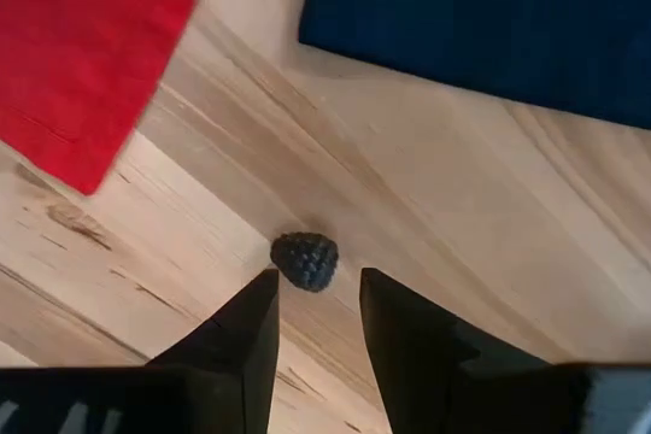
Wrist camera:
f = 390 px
> how to center the jaws on the red cloth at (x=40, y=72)? left or right, up or down, how much
A rough figure will do. Say it as you would aloud.
Ten centimetres to the left, six centimetres up.
> from the fingertips, is the small dark knobbly berry under 6.2 centimetres away
True or false?
True.
> If the end effector travels 4 centimetres straight along where it's pointed, does it stop short of the red cloth? True or false?
True.
